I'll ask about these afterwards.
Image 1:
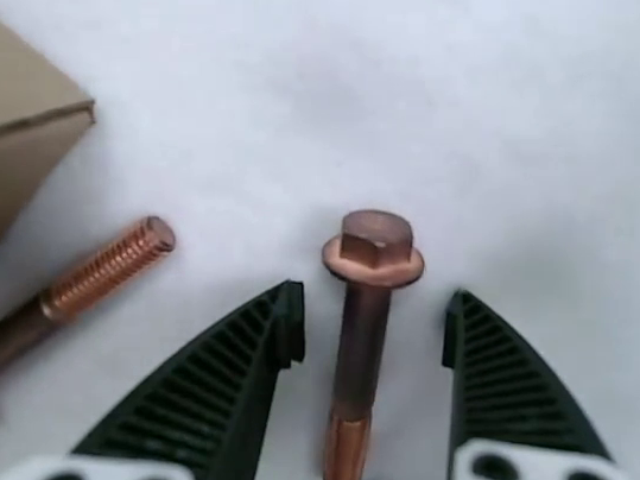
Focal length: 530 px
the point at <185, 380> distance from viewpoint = 10.0 cm.
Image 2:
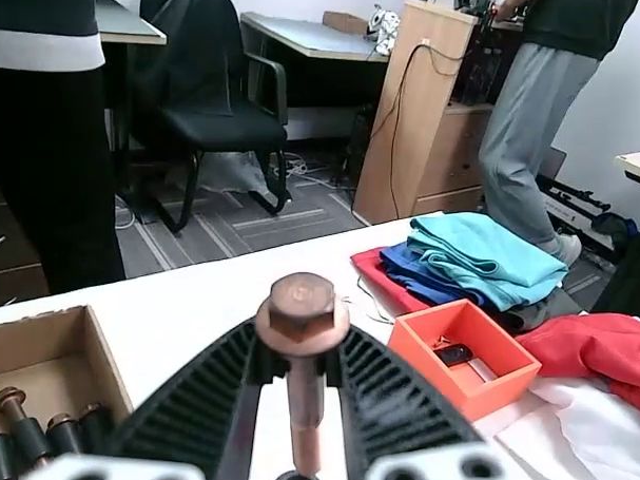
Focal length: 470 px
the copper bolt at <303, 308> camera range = 11.4 cm.
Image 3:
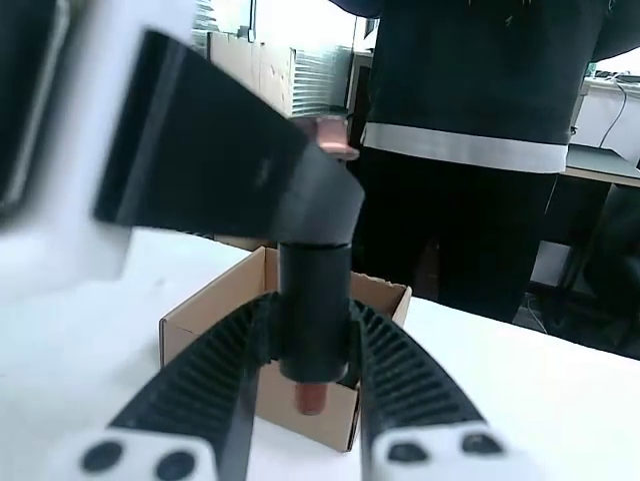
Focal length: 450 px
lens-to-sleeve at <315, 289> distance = 12.6 cm.
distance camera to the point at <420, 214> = 92.6 cm.
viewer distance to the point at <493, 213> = 84.3 cm.
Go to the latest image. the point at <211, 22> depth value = 116.2 cm.
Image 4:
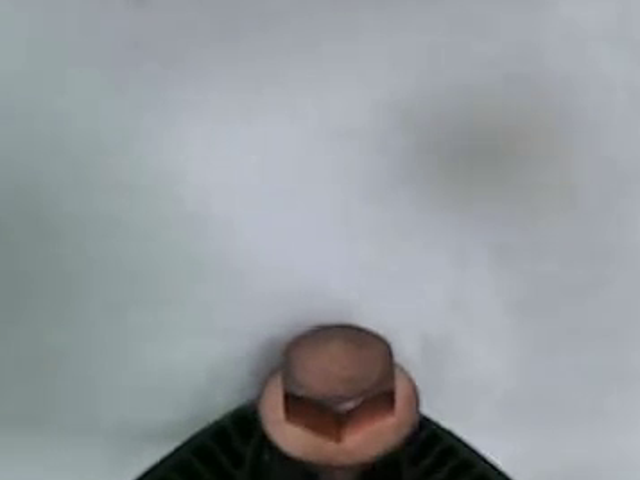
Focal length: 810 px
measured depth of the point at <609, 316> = 11.8 cm.
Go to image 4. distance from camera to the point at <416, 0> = 9.5 cm.
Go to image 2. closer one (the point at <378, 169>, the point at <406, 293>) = The point at <406, 293>.
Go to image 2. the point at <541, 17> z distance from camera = 136.9 cm.
